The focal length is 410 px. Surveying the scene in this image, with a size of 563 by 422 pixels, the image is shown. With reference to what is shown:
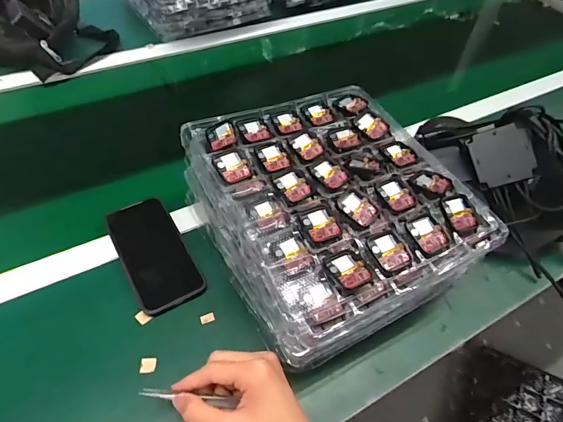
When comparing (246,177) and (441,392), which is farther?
(441,392)

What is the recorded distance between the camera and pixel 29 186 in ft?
2.67

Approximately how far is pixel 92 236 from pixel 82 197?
5.9 cm

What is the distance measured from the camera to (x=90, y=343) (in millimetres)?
460

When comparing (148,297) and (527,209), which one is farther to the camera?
(527,209)

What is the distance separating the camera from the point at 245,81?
4.085ft

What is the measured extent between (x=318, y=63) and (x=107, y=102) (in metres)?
0.58

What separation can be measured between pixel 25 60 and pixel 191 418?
27.86 inches

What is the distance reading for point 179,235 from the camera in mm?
529

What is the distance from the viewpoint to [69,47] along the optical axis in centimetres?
80.9

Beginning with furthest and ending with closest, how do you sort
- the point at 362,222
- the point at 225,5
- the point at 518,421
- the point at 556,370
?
1. the point at 556,370
2. the point at 518,421
3. the point at 225,5
4. the point at 362,222

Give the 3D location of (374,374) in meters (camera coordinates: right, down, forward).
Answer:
(0.105, 0.183, 0.452)

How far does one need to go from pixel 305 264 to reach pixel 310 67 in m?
0.88

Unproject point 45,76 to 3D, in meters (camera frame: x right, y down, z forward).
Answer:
(-0.430, -0.245, 0.756)

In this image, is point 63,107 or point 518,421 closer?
point 63,107

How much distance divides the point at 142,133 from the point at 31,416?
1.881 ft

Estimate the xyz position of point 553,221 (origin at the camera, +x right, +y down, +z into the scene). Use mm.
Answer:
(372, 15, 548)

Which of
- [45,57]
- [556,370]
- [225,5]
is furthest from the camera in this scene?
[556,370]

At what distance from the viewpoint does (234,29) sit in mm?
964

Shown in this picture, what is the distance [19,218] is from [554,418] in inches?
50.39

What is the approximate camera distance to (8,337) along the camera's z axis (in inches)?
17.34

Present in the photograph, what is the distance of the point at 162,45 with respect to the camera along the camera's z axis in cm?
86.7

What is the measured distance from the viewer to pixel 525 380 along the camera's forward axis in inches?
42.86
